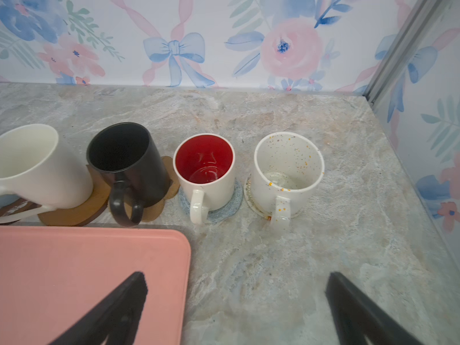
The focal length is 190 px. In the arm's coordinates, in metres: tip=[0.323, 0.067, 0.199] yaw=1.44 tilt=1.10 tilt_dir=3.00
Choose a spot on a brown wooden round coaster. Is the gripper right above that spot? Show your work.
Brown wooden round coaster: at (77, 216)
Where the gripper would land: (232, 308)
Offset right in the image ≈ -0.238 m
Offset up in the image ≈ 0.112 m
Image right, in the arm's axes = (cos(yaw), sin(yaw)) = (cos(1.44), sin(1.44)) = (0.130, 0.991)
Image up, in the arm's axes = (-sin(yaw), cos(yaw)) = (-0.991, 0.130)
Move = offset right × image right + offset up × image up = -0.238 × (0.130, 0.991) + 0.112 × (-0.991, 0.130) = (-0.142, -0.221) m
New position = tip + move = (0.323, 0.067) + (-0.142, -0.221) = (0.181, -0.154) m
Length of the move = √((-0.142)² + (-0.221)²) = 0.263 m
Lined up (within 0.02 m)? 0.263 ≥ 0.02, so no
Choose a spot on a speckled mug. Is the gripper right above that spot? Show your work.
Speckled mug: at (288, 171)
Where the gripper would land: (232, 308)
Offset right in the image ≈ 0.094 m
Offset up in the image ≈ 0.178 m
Image right, in the arm's axes = (cos(yaw), sin(yaw)) = (cos(1.44), sin(1.44)) = (0.130, 0.991)
Image up, in the arm's axes = (-sin(yaw), cos(yaw)) = (-0.991, 0.130)
Move = offset right × image right + offset up × image up = 0.094 × (0.130, 0.991) + 0.178 × (-0.991, 0.130) = (-0.164, 0.116) m
New position = tip + move = (0.323, 0.067) + (-0.164, 0.116) = (0.159, 0.183) m
Length of the move = √((-0.164)² + 0.116²) = 0.201 m
Lined up (within 0.02 m)? 0.201 ≥ 0.02, so no
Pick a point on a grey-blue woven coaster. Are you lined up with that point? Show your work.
Grey-blue woven coaster: at (215, 216)
Where the gripper would land: (232, 308)
Offset right in the image ≈ -0.027 m
Offset up in the image ≈ 0.113 m
Image right, in the arm's axes = (cos(yaw), sin(yaw)) = (cos(1.44), sin(1.44)) = (0.130, 0.991)
Image up, in the arm's axes = (-sin(yaw), cos(yaw)) = (-0.991, 0.130)
Move = offset right × image right + offset up × image up = -0.027 × (0.130, 0.991) + 0.113 × (-0.991, 0.130) = (-0.115, -0.012) m
New position = tip + move = (0.323, 0.067) + (-0.115, -0.012) = (0.208, 0.055) m
Length of the move = √((-0.115)² + (-0.012)²) = 0.116 m
Lined up (within 0.02 m)? 0.116 ≥ 0.02, so no
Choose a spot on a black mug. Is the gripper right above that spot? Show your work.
Black mug: at (123, 156)
Where the gripper would land: (232, 308)
Offset right in the image ≈ -0.174 m
Offset up in the image ≈ 0.189 m
Image right, in the arm's axes = (cos(yaw), sin(yaw)) = (cos(1.44), sin(1.44)) = (0.130, 0.991)
Image up, in the arm's axes = (-sin(yaw), cos(yaw)) = (-0.991, 0.130)
Move = offset right × image right + offset up × image up = -0.174 × (0.130, 0.991) + 0.189 × (-0.991, 0.130) = (-0.210, -0.148) m
New position = tip + move = (0.323, 0.067) + (-0.210, -0.148) = (0.113, -0.081) m
Length of the move = √((-0.210)² + (-0.148)²) = 0.257 m
Lined up (within 0.02 m)? 0.257 ≥ 0.02, so no
